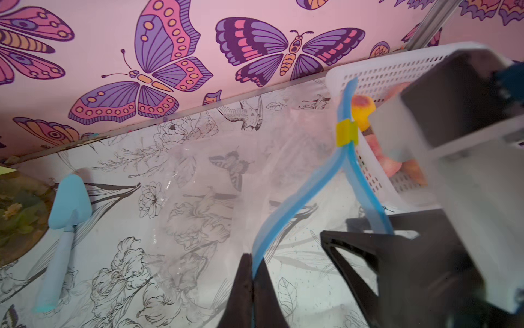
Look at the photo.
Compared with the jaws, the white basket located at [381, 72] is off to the right.
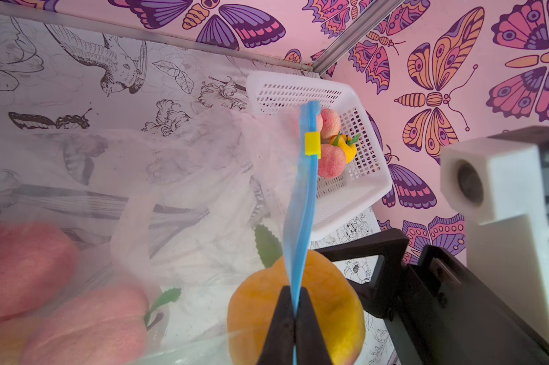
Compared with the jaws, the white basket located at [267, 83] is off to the left.
